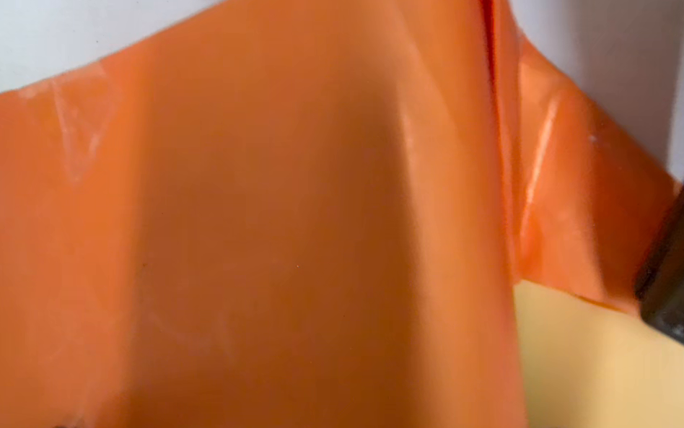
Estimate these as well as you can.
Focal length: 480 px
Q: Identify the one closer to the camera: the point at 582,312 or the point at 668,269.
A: the point at 668,269
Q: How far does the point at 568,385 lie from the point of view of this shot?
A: 12.5 centimeters
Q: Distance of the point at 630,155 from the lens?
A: 11.8 centimeters
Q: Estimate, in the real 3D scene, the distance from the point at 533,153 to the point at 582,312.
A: 3.8 centimeters
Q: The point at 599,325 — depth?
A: 12.2 centimeters
